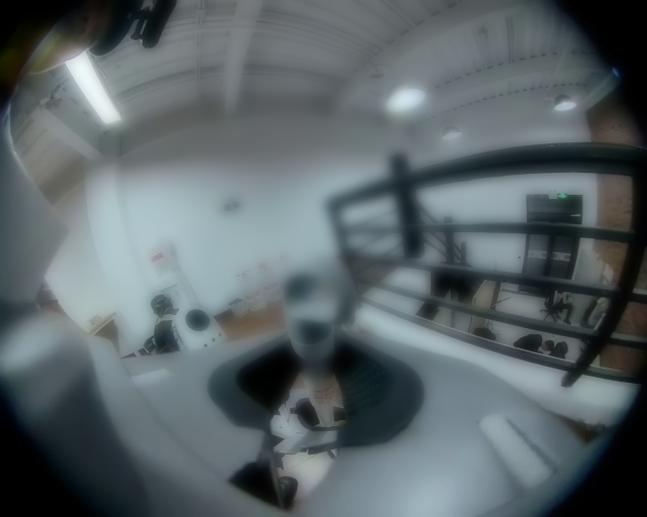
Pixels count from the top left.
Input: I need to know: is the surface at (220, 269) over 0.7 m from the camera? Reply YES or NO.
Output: YES
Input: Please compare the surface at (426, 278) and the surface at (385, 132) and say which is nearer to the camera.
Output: The surface at (426, 278)
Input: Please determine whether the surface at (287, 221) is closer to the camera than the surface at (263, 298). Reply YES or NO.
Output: NO
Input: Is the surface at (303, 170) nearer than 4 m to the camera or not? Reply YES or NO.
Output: YES
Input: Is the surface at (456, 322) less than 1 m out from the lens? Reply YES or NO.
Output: NO
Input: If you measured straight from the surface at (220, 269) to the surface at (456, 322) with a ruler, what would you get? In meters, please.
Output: 3.87 m
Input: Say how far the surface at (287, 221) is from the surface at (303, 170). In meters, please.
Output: 0.83 m
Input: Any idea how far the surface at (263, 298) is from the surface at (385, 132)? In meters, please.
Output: 4.28 m
